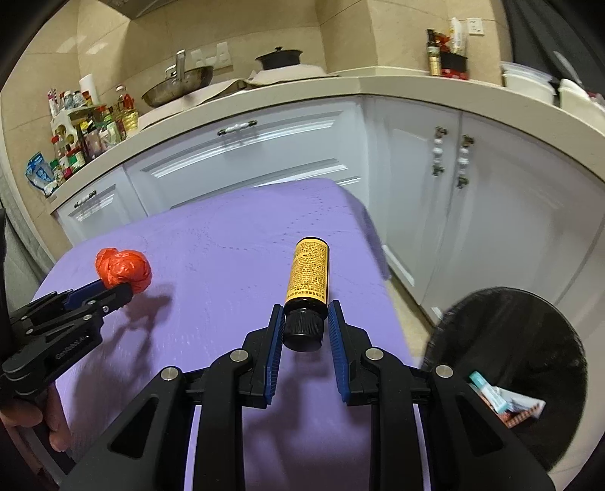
The depth of the point at (324, 79) is 55.3 centimetres.
In this image, the depth of the point at (448, 249) is roughly 52.3 centimetres.
From the lens, the purple-clothed table @ (227, 246) is about 26.2 centimetres away.
From the lens, the point at (399, 114) is about 50.9 centimetres away.
Judging by eye, the point at (157, 321) is 19.0 centimetres from the camera.
From the lens, the point at (228, 133) is about 60.0 centimetres away.
In camera coordinates, the point at (284, 151) has a depth of 68.3 centimetres.
